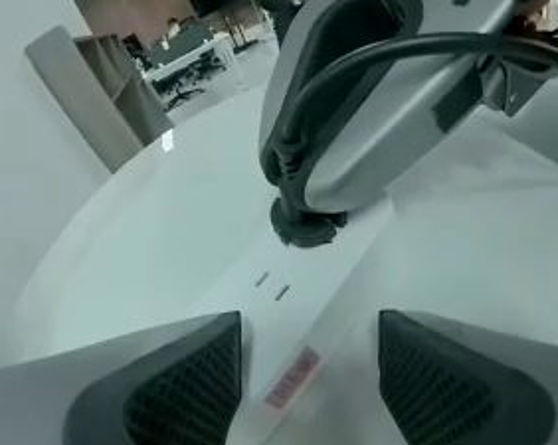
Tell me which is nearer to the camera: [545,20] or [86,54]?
[545,20]

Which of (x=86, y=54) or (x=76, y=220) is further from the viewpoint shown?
(x=86, y=54)

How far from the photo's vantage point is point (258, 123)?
1.078 ft

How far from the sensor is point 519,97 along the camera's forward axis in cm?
12.8

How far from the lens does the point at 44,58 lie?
0.677 meters

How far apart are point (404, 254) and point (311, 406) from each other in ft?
0.282

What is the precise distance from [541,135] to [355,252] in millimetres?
180

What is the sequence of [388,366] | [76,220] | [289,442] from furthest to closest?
[76,220], [289,442], [388,366]

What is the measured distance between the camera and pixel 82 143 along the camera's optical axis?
2.739ft

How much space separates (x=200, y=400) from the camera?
6.6cm

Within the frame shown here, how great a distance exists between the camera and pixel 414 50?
87mm

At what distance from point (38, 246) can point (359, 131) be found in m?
0.599

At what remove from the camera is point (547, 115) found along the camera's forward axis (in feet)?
0.569

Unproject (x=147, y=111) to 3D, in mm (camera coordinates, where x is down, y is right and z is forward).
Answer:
(-570, -715, 1468)

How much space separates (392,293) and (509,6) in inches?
5.38

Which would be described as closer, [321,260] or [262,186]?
[321,260]

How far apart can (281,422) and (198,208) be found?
18.2cm

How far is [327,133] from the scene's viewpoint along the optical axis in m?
0.114

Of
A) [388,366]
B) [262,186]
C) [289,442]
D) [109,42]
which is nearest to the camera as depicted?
[388,366]

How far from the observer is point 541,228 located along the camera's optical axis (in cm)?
12.4

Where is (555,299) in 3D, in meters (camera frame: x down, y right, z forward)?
(0.040, 0.120, 0.101)

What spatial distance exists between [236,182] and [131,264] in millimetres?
110

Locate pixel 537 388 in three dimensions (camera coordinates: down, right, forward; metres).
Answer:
(0.029, 0.040, 0.035)
